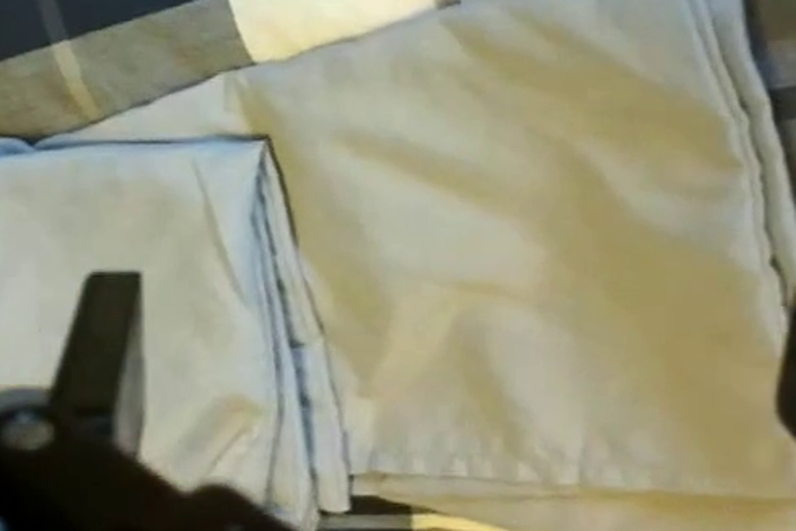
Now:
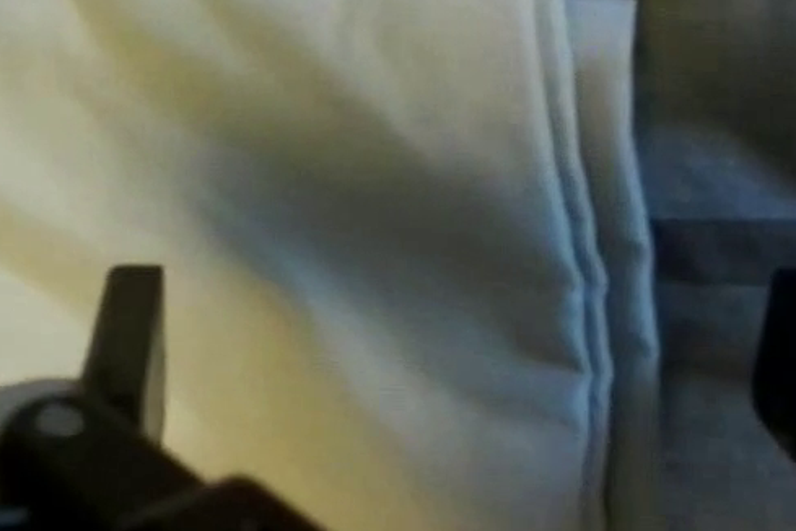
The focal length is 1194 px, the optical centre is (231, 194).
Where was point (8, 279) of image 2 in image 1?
[429, 193]
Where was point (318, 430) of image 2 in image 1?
[616, 238]
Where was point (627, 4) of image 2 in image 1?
out of view
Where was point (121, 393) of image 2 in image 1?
on the gripper
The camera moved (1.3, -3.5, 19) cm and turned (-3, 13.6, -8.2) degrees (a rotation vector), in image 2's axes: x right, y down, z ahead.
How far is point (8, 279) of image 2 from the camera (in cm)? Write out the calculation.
In image 1: (429, 193)
Lens distortion: small
With the camera's turn undone = (429, 193) rotated by (3, -13.6, 8.2) degrees = (147, 138)
Disparity in y = 138 - 279 = -141 px
Pixels from centre = 138 - 194 = -56 px
Depth = (focal length × move down - pixels from centre × move ahead) / disparity = (1194 × (-3.5) - (-56) × 19) / (-141) = (-4179 - (-1064)) / (-141) = -3115 / (-141) = 22.1 cm
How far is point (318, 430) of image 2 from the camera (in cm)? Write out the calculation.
In image 1: (616, 238)
Lens distortion: small
With the camera's turn undone = (616, 238) rotated by (3, -13.6, 8.2) degrees = (315, 207)
Disparity in y = 207 - 430 = -223 px
Pixels from centre = 207 - 194 = 13 px
Depth = (focal length × move down - pixels from centre × move ahead) / disparity = (1194 × (-3.5) - 13 × 19) / (-223) = (-4179 - 247) / (-223) = -4426 / (-223) = 19.8 cm
